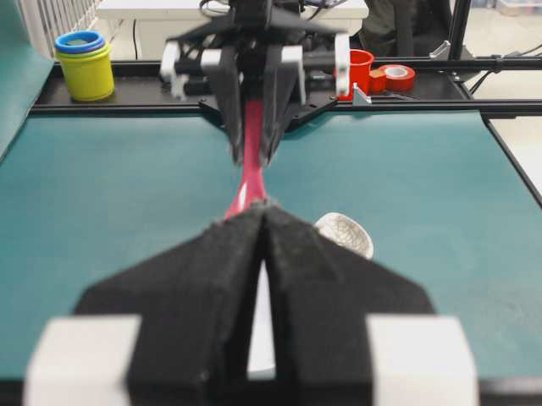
Where along the depth axis is the spot at pixel [492, 260], counting from the camera?
The spot at pixel [492, 260] sits about 51 centimetres away.
Determine whether the spot at pixel [479, 363] or the spot at pixel [295, 130] is closer to the camera.
Going with the spot at pixel [479, 363].
Determine whether the spot at pixel [121, 151] or the spot at pixel [483, 309] is closer to the camera.
The spot at pixel [483, 309].
